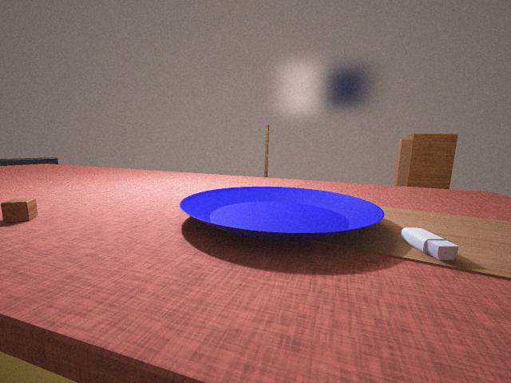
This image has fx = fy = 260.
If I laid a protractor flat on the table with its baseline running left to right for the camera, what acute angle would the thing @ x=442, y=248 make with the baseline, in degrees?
87
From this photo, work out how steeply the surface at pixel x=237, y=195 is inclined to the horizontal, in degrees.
29
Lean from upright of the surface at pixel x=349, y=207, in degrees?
61
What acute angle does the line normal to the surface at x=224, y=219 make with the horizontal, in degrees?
90
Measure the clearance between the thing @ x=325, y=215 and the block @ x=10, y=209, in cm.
19
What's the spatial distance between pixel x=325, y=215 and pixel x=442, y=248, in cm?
16
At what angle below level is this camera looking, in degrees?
10
